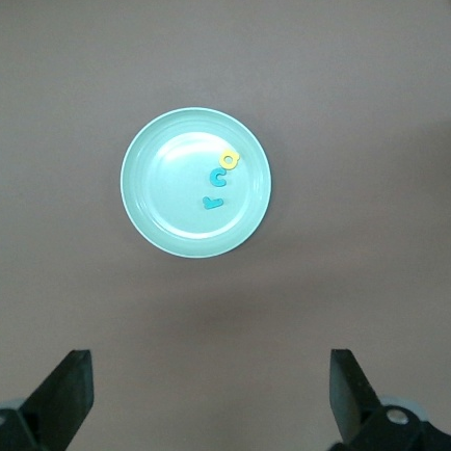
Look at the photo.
Question: gripper pushed 20 cm where it points... still short of the green plate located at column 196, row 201?
Answer: yes

Question: What move in the plane perpendicular to the gripper's axis makes the tool tip face the green plate head-on (centimetres)?
Answer: left: 4.6 cm; up: 3.5 cm

